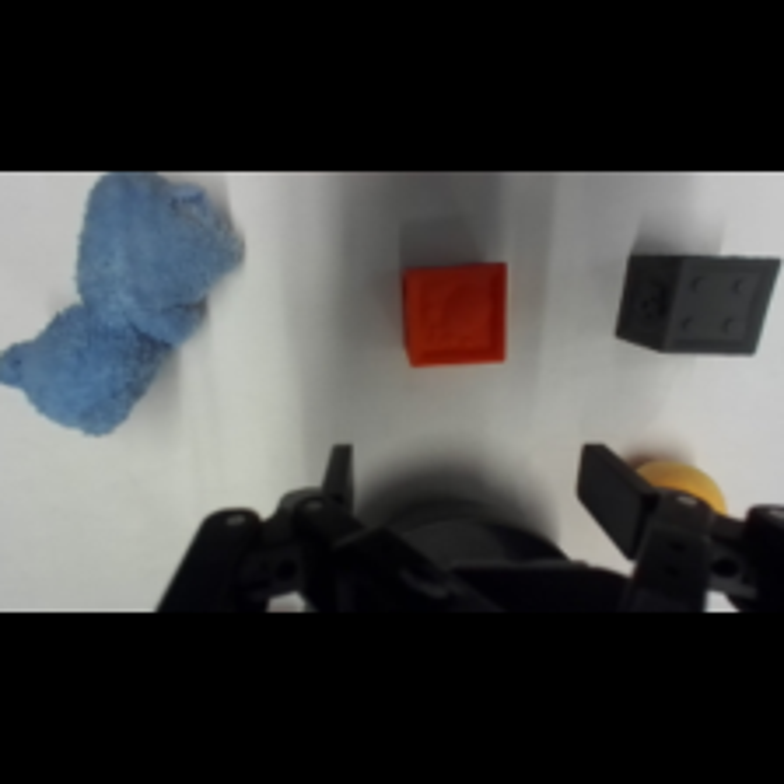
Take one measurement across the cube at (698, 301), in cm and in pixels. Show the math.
Actual size ≈ 5.3 cm
Edge pixels: (698, 257), (698, 351)
Size in pixels = 351 - 257 = 94 px
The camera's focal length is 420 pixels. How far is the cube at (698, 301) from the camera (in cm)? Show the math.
Depth = focal length × actual size / size in pixels = 420 × 5.3 / 94 = 23.7 cm
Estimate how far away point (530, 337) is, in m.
0.292
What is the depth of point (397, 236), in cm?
27.5
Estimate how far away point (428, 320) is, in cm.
24.1
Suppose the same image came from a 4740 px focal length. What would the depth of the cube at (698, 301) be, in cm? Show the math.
Depth = focal length × actual size / size in pixels = 4740 × 5.3 / 94 = 267.3 cm
